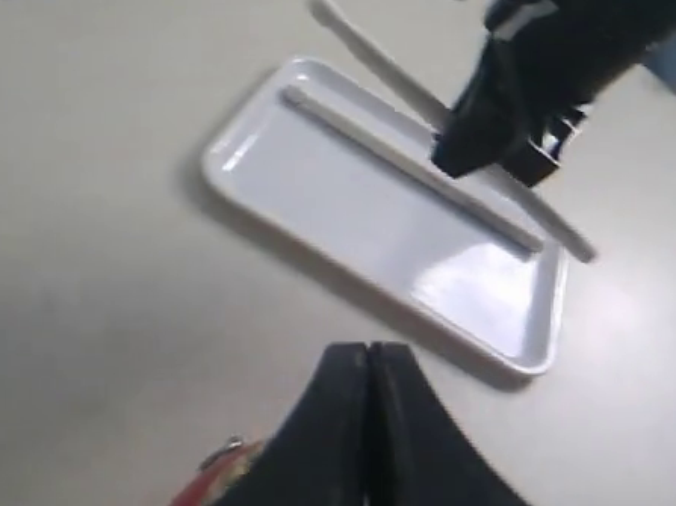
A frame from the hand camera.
Tell me: the spot at (179, 201) or the spot at (27, 401), which is nearer the camera? -> the spot at (27, 401)
Work out how far the spot at (540, 207) is from the camera's viewpoint. -> 0.606 m
Which is further into the scene, the spot at (507, 225) or the spot at (406, 419)? -> the spot at (507, 225)
Can you tell how far the spot at (670, 257) is from the camera? -> 0.656 m
